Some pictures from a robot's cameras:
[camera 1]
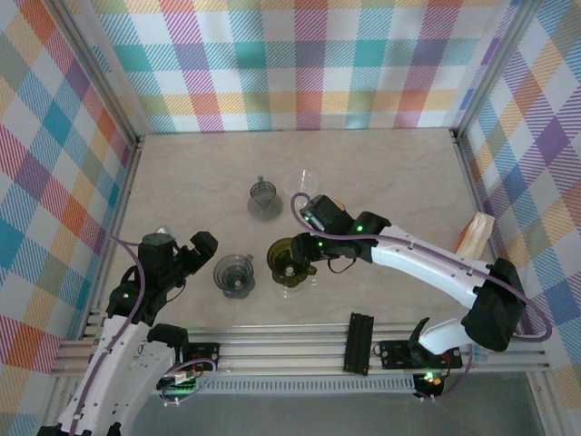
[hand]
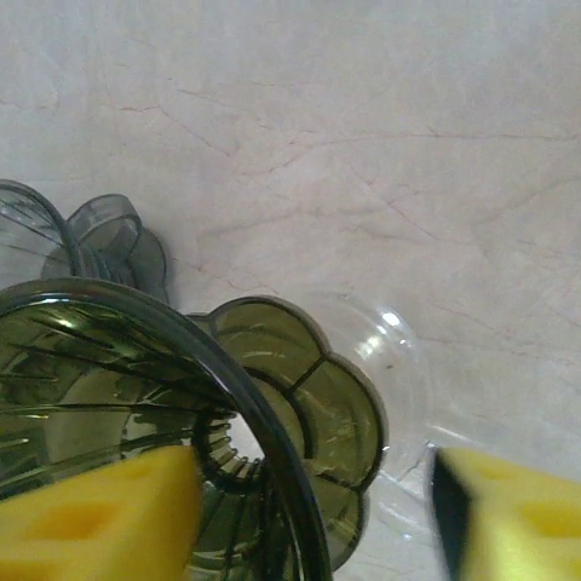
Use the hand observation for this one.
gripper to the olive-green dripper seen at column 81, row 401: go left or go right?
Left
